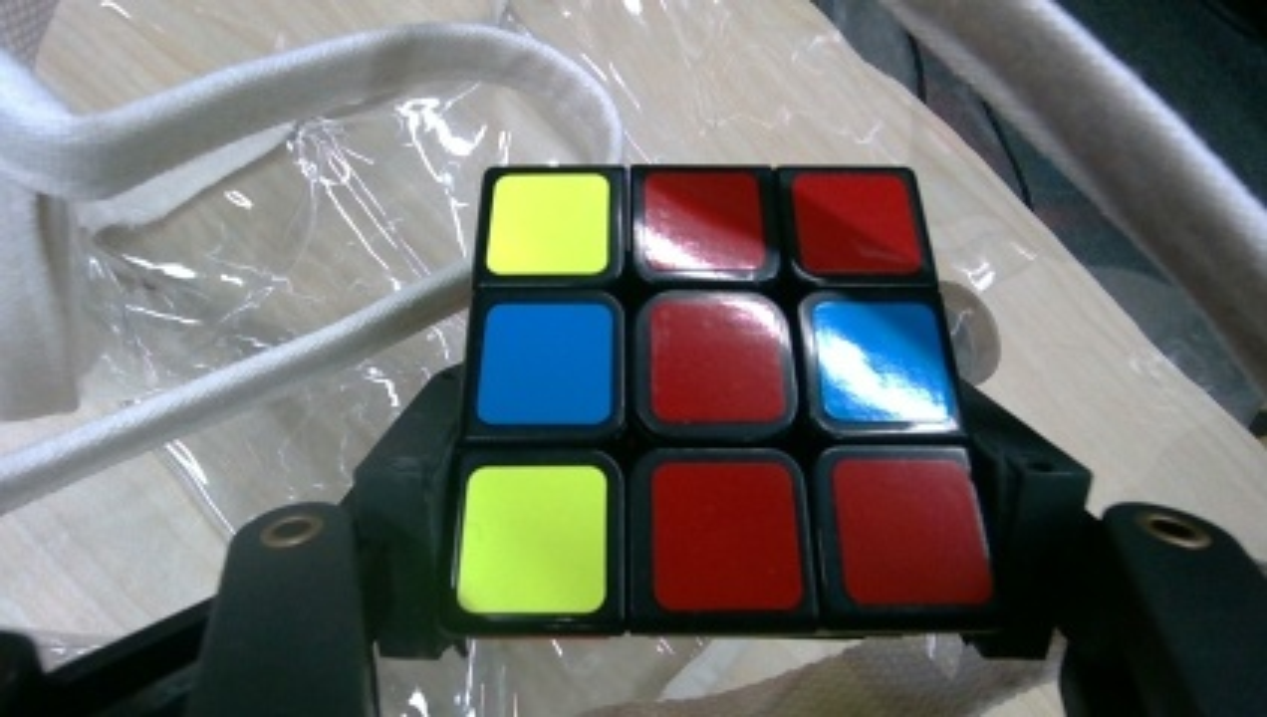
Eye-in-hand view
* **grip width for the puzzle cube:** 6 cm
